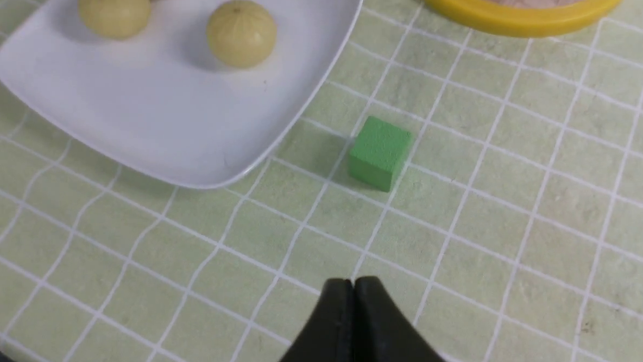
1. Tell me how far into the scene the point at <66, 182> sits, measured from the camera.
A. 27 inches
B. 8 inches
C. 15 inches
C
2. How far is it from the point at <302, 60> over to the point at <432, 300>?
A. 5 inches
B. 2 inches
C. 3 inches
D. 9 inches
D
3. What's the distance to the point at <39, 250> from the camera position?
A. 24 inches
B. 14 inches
B
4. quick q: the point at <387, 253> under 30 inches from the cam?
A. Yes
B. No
A
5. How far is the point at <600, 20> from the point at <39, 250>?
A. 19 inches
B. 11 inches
A
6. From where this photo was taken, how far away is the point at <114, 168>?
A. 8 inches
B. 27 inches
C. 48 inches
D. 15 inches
D
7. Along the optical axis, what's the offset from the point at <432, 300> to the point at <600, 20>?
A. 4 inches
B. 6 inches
A
